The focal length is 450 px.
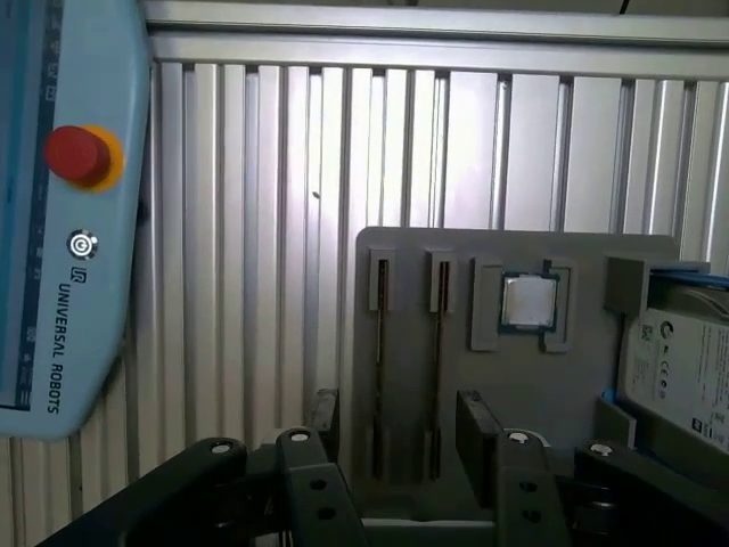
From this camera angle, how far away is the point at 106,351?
0.874 feet

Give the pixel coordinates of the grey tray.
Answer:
(513, 250)

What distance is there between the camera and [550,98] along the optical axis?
0.925ft

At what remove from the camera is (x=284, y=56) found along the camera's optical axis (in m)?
0.277

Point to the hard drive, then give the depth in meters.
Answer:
[684,365], 0.232 meters

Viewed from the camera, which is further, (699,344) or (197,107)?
(197,107)

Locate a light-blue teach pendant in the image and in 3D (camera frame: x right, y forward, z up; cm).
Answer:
(68, 286), at (-17.3, 26.0, -0.5)

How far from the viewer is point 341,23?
27.5 centimetres

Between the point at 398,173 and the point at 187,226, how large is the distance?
0.457 feet

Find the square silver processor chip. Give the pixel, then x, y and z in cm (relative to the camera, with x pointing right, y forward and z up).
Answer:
(532,301), at (10.3, 27.6, -1.4)

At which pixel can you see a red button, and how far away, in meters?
(79, 154), 0.233 meters

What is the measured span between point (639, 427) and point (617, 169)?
162 mm

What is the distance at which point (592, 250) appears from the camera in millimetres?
284

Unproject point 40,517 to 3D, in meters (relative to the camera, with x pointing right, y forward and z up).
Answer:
(-0.226, 0.309, -0.166)

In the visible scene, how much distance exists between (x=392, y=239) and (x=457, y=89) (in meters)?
0.103

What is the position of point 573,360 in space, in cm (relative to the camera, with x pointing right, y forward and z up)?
(13.5, 29.1, -5.3)

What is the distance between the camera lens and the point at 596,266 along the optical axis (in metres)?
0.285

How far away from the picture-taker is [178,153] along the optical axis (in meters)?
0.284

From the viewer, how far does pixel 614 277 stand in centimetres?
27.7

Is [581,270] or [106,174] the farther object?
[581,270]

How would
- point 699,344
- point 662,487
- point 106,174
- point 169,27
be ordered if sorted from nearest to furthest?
1. point 662,487
2. point 699,344
3. point 106,174
4. point 169,27

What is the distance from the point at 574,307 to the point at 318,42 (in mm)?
229
